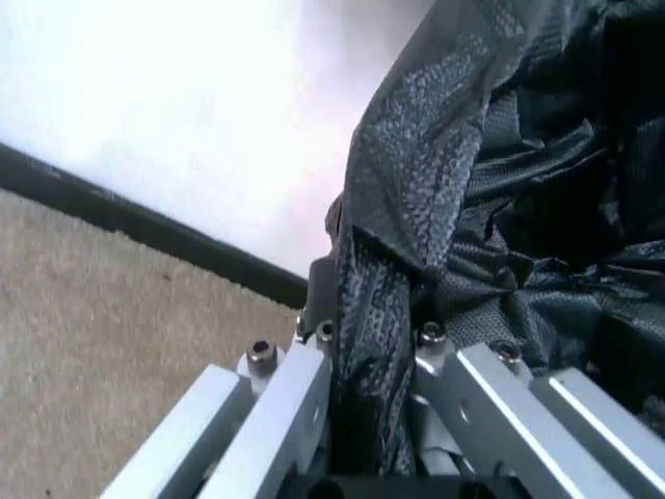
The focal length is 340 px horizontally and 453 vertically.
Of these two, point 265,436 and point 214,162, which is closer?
point 265,436

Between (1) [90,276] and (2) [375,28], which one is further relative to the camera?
(1) [90,276]

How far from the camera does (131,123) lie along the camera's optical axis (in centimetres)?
37.3

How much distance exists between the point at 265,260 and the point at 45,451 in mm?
286

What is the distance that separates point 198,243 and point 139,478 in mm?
446

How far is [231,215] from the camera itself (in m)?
0.45

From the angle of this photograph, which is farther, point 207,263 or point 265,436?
point 207,263

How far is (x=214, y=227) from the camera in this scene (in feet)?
1.52

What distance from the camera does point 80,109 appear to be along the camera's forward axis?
1.195ft

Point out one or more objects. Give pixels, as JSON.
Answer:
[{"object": "bag", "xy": [388, 342]}]

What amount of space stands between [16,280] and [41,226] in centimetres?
6.3

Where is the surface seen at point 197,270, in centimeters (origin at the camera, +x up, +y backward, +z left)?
(-1.9, -49.7, 19.8)

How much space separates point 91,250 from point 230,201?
188 mm

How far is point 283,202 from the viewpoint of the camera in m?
0.44

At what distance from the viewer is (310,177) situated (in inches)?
16.34

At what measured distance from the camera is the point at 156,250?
0.48 metres

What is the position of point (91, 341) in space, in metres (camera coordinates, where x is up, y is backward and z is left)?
(-0.076, -0.388, 0.279)

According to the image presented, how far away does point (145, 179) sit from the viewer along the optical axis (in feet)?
1.37
